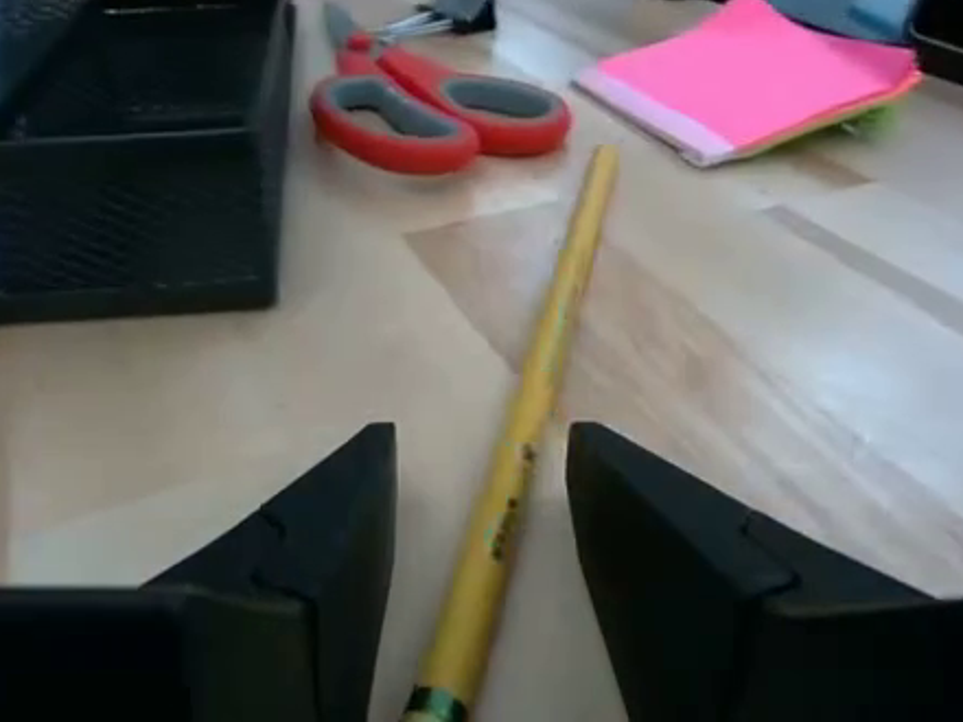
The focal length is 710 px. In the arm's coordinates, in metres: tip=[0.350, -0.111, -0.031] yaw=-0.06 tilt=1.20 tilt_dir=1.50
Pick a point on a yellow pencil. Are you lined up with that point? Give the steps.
Yellow pencil: at (532, 421)
Going straight down, the gripper lands at: (483, 490)
Offset right in the image ≈ 0.010 m
Offset up in the image ≈ 0.016 m
Image right, in the arm's axes = (cos(yaw), sin(yaw)) = (cos(-0.06), sin(-0.06)) = (0.998, -0.060)
Image up, in the arm's axes = (-sin(yaw), cos(yaw)) = (0.060, 0.998)
Move = offset right * image right + offset up * image up = 0.010 * (0.998, -0.060) + 0.016 * (0.060, 0.998) = (0.011, 0.015) m
Goal = tip + move = (0.350, -0.111) + (0.011, 0.015) = (0.361, -0.096) m
Distance to move = sqrt(0.011^2 + 0.015^2) = 0.019 m
Lined up (within 0.02 m)? 0.019 < 0.02, so yes
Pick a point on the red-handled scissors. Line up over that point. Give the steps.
Red-handled scissors: at (436, 103)
Going straight down, the gripper lands at: (483, 490)
Offset right in the image ≈ -0.005 m
Offset up in the image ≈ 0.154 m
Image right, in the arm's axes = (cos(yaw), sin(yaw)) = (cos(-0.06), sin(-0.06)) = (0.998, -0.060)
Image up, in the arm's axes = (-sin(yaw), cos(yaw)) = (0.060, 0.998)
Move = offset right * image right + offset up * image up = -0.005 * (0.998, -0.060) + 0.154 * (0.060, 0.998) = (0.004, 0.154) m
Goal = tip + move = (0.350, -0.111) + (0.004, 0.154) = (0.354, 0.043) m
Distance to move = sqrt(0.004^2 + 0.154^2) = 0.154 m
Lined up to begin with (within 0.02 m)? 0.154 >= 0.02, so no
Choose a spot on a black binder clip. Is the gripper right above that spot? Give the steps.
Black binder clip: at (458, 14)
Going straight down, the gripper lands at: (483, 490)
Offset right in the image ≈ 0.007 m, ignoring height (the point only appears left of the landing spot because of the viewpoint)
Offset up in the image ≈ 0.280 m
Image right, in the arm's axes = (cos(yaw), sin(yaw)) = (cos(-0.06), sin(-0.06)) = (0.998, -0.060)
Image up, in the arm's axes = (-sin(yaw), cos(yaw)) = (0.060, 0.998)
Move = offset right * image right + offset up * image up = 0.007 * (0.998, -0.060) + 0.280 * (0.060, 0.998) = (0.024, 0.279) m
Goal = tip + move = (0.350, -0.111) + (0.024, 0.279) = (0.374, 0.168) m
Distance to move = sqrt(0.024^2 + 0.279^2) = 0.280 m
Lined up (within 0.02 m)? 0.280 >= 0.02, so no
